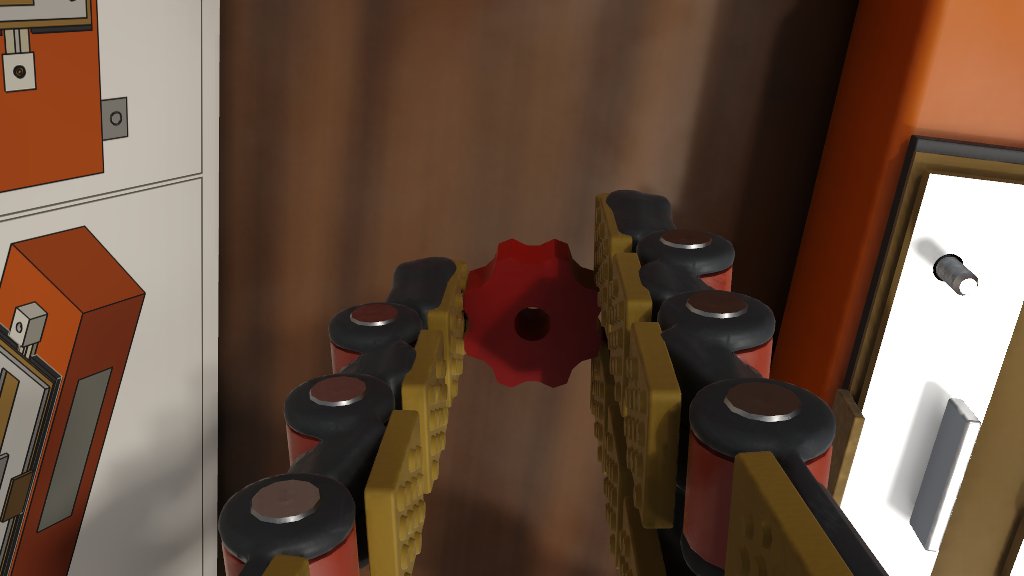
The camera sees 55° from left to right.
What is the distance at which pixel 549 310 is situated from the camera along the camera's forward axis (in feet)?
0.58

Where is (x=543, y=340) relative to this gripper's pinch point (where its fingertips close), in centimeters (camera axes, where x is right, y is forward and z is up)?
(0.3, 1.0, 0.1)

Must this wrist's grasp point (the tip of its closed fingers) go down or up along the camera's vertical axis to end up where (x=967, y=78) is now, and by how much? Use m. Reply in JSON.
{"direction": "up", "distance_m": 0.061}

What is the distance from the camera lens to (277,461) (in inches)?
13.70

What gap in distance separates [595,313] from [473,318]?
0.02 m

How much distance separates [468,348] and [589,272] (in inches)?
1.05

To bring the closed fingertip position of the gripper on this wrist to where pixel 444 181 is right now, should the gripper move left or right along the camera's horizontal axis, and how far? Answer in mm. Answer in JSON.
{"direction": "left", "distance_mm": 24}

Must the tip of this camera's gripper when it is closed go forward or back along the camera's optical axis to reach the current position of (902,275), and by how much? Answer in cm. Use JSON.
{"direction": "forward", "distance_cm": 7.6}

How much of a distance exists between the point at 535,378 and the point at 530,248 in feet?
0.08

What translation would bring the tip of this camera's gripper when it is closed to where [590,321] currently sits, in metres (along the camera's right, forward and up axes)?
(0.011, 0.008, 0.004)

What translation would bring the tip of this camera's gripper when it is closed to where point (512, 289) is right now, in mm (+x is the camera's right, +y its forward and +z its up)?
(-3, 6, 10)

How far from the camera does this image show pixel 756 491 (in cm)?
8.9

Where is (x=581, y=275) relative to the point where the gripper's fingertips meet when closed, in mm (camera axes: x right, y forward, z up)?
(10, 11, 13)

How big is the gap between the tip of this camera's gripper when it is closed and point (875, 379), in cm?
12.8

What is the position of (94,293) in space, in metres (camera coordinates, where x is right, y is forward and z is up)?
(-0.118, 0.277, -0.002)

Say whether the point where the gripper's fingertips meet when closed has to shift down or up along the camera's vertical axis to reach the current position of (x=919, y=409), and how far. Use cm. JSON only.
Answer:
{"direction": "down", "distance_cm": 2.2}

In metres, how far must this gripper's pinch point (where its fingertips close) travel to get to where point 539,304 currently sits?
0.01

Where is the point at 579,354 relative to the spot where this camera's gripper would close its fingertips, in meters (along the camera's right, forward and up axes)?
(0.010, 0.011, -0.002)

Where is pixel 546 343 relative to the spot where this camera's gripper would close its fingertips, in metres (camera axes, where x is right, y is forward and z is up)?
(0.003, 0.010, 0.000)

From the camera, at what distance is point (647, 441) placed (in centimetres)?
10.9
